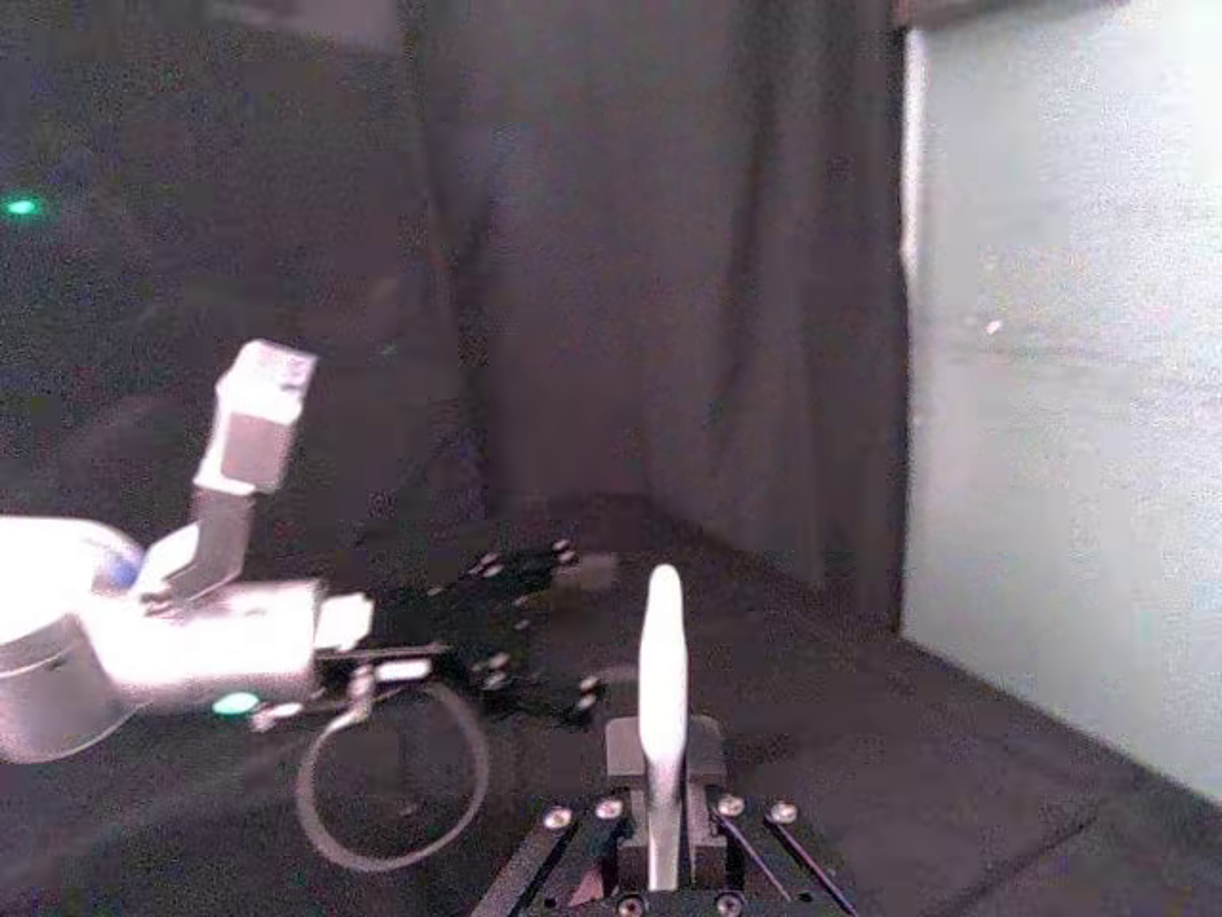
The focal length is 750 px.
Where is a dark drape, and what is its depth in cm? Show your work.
Pixel: (669, 176)
Edge pixels: (457, 312), (904, 312)
Span in pixels = 904 − 457 = 447 px
Real span ≈ 48.1 cm
Depth = focal length × real span / span in pixels = 750 × 48.1 / 447 = 80.7 cm
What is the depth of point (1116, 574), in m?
0.70
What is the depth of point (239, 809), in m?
0.42
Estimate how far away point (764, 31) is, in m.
0.75
